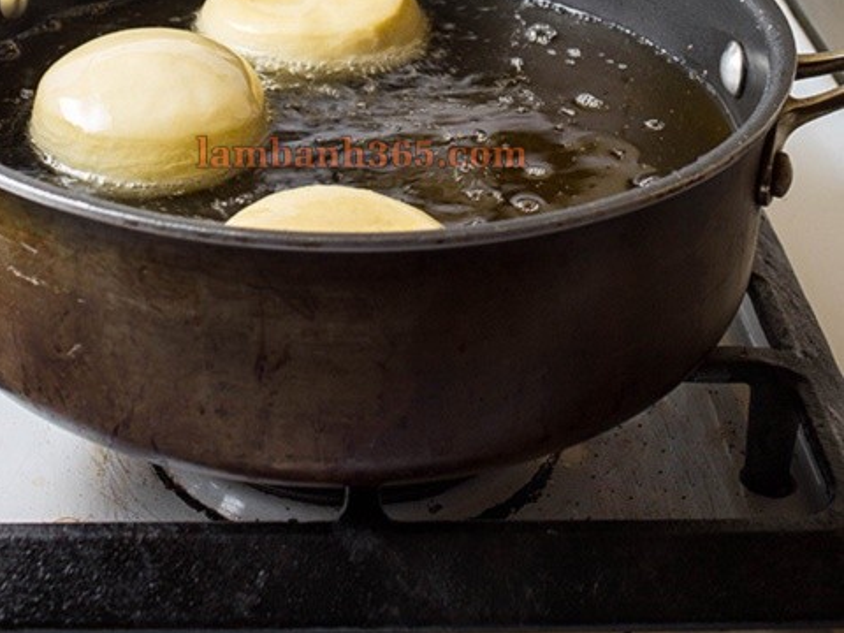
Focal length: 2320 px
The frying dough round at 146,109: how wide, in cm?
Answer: The frying dough round at 146,109: about 7.3 centimeters.
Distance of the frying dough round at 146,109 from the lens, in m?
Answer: I'd say 0.726 meters.
